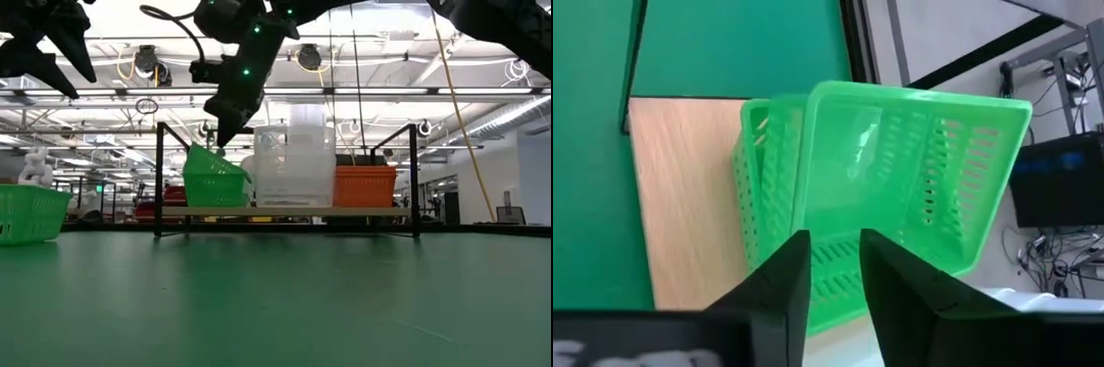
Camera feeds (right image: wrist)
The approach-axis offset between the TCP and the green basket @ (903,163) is 137 mm.
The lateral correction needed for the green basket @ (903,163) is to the right.
